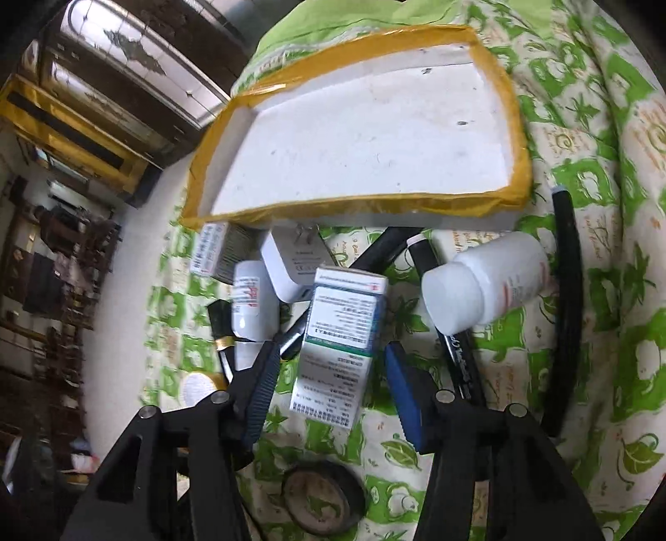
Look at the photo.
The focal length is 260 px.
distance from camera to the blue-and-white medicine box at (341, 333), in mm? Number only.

112

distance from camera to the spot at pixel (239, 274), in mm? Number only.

177

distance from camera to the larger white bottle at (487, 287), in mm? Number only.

91

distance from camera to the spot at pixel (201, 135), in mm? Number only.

1521

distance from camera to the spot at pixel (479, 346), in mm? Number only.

115

